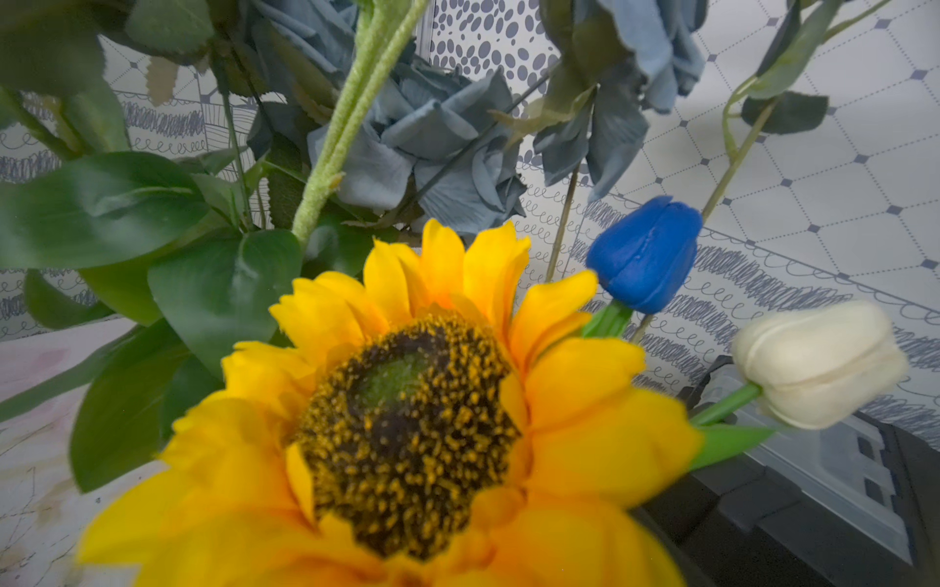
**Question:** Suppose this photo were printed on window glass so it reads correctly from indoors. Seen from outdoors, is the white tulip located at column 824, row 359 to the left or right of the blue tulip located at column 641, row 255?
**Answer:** left

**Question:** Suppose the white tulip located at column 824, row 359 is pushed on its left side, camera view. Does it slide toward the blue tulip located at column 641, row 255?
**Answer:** no

